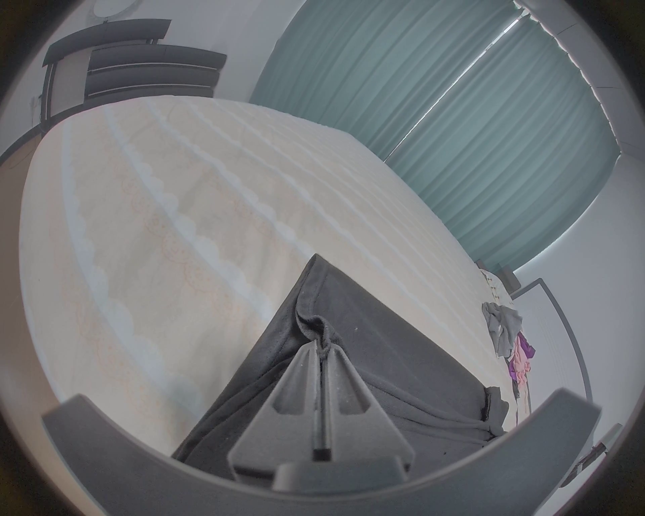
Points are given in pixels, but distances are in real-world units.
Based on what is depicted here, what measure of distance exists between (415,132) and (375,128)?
330 millimetres

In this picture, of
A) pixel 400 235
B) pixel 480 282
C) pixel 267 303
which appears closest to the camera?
pixel 267 303

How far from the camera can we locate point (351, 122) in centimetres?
125.3

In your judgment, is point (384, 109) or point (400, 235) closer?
point (400, 235)

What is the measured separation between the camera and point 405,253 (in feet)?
1.043

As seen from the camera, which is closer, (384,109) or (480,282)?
(480,282)

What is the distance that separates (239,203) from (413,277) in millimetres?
285

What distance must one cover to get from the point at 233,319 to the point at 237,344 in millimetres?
16

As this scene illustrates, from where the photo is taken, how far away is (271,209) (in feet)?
0.604

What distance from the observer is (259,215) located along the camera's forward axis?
17.0cm

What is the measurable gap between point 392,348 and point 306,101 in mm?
1957

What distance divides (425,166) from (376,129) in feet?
1.661

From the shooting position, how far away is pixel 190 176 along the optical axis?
0.470 ft

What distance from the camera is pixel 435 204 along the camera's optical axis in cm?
130.5

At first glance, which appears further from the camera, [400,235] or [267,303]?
[400,235]

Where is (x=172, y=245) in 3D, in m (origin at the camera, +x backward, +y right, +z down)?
(-0.104, -0.110, -0.009)

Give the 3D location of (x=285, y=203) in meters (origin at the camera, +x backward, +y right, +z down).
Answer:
(-0.203, -0.044, -0.066)

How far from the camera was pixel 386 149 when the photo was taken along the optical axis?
1258 millimetres

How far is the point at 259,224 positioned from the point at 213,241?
0.049 m

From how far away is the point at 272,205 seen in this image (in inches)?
7.42

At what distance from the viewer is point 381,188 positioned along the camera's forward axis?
50.6 cm

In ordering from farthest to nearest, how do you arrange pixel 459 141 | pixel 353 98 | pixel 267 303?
pixel 353 98, pixel 459 141, pixel 267 303

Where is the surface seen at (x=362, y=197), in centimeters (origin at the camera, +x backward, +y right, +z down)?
(-35.5, 8.6, -13.0)
